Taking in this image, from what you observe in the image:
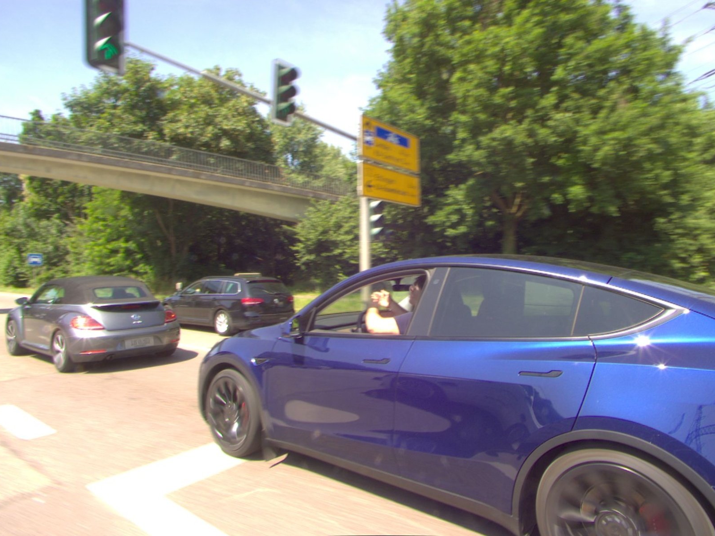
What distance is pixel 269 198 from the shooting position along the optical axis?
23823 mm

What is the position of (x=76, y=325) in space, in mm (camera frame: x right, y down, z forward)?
(-4224, 837, 6839)

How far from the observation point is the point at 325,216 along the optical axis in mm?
22580

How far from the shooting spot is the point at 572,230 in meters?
19.2

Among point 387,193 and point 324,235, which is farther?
point 324,235

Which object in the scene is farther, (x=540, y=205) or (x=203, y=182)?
(x=203, y=182)

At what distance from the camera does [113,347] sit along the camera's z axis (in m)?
6.74

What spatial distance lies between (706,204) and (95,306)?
65.1 feet

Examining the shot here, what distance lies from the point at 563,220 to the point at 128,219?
26531 mm

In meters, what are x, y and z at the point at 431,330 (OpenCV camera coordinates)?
(0.47, 0.38, 2.76)

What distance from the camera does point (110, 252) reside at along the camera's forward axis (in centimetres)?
3037

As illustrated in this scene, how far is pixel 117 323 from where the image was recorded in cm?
695

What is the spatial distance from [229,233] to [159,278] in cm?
859

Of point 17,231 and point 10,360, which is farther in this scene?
point 17,231

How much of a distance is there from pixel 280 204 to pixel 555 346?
21785mm

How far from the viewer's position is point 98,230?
31.0 meters

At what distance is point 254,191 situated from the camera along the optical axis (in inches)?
922

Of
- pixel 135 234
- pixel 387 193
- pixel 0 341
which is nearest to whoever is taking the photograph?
pixel 0 341

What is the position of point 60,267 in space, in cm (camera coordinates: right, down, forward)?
(-2366, -1, 3639)

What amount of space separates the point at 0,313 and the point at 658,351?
21704 mm

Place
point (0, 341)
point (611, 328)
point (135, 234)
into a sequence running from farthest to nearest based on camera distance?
point (135, 234)
point (0, 341)
point (611, 328)

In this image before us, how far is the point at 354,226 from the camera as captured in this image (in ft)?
73.2

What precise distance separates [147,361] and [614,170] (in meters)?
14.4
